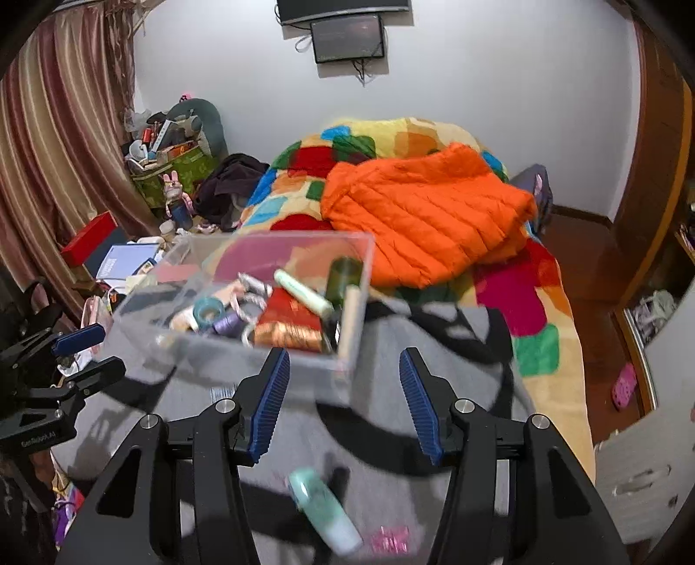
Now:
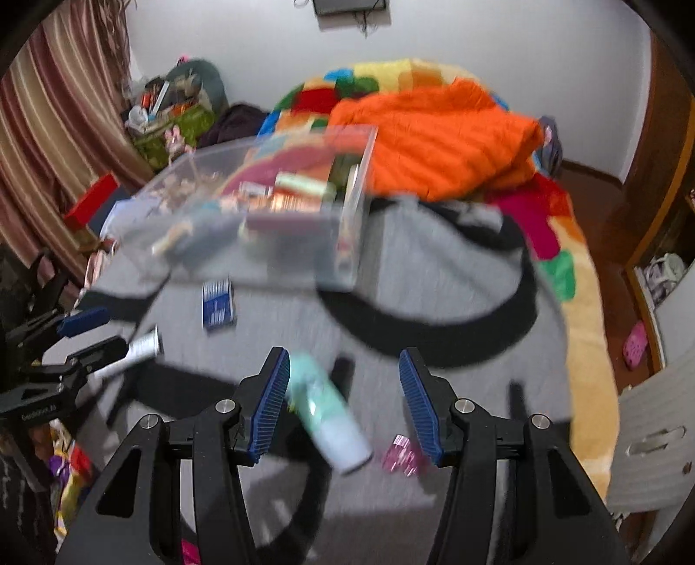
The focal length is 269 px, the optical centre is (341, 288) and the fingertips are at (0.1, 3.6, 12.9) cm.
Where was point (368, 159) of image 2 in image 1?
[367, 276]
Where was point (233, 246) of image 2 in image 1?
[237, 350]
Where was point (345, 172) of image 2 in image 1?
[343, 283]
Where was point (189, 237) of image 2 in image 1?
[193, 334]
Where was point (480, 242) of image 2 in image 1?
[466, 355]
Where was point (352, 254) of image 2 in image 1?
[347, 374]
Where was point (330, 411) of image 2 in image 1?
[329, 509]
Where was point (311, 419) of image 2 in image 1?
[314, 516]
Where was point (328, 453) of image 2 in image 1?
[328, 540]
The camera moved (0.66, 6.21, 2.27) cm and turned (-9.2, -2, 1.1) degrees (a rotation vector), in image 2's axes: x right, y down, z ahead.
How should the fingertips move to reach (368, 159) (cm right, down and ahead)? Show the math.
Same point in image 1: (367, 276)
Lens distortion: too large to triangulate
Depth by eye ≈ 18.5 cm
Right of the camera ≈ 2.1 cm
Down from the camera ≈ -9.7 cm
From the fingertips = (right, down, depth) − fingertips = (2.1, -9.7, 18.5) − (0.1, 3.6, 12.9) = (2.0, -13.3, 5.6) cm
Between the fingers? no
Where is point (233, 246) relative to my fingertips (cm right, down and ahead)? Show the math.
Same point in image 1: (237, 350)
Lens distortion: too large to triangulate
Depth by eye ≈ 18.7 cm
Right of the camera ≈ -8.1 cm
Down from the camera ≈ -3.1 cm
From the fingertips = (right, down, depth) − fingertips = (-8.1, -3.1, 18.7) − (0.1, 3.6, 12.9) = (-8.2, -6.7, 5.8) cm
Between the fingers? no
